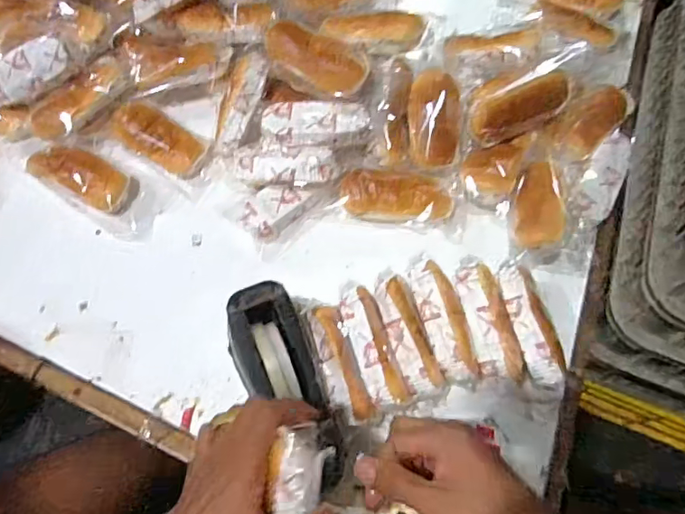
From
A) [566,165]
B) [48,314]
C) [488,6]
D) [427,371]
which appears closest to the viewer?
[427,371]

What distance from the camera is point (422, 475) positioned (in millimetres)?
392

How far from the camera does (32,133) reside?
2.307 feet

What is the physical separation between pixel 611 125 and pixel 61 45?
757mm

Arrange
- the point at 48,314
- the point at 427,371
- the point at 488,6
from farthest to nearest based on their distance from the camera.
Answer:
1. the point at 488,6
2. the point at 48,314
3. the point at 427,371

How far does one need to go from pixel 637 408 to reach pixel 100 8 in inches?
38.84

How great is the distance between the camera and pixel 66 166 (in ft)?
2.266

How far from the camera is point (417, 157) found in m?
0.700

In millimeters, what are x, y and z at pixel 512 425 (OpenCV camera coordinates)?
(186, 183, 624)

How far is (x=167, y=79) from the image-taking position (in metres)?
0.730

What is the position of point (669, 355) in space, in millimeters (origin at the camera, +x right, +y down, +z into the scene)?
(356, 104, 622)

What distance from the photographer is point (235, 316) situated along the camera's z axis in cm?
55.6

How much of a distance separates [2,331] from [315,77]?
0.506 meters

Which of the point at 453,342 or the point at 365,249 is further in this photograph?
the point at 365,249

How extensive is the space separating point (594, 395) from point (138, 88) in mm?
818

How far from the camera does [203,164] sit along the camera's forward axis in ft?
2.353

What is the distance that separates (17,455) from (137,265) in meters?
0.242

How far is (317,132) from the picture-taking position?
26.56 inches

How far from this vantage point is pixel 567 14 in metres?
0.812

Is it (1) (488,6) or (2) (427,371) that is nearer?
(2) (427,371)

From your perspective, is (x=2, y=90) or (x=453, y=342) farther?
(x=2, y=90)

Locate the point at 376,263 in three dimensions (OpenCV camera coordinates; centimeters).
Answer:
(4.1, 0.6, 67.8)

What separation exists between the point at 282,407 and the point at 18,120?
0.603 m
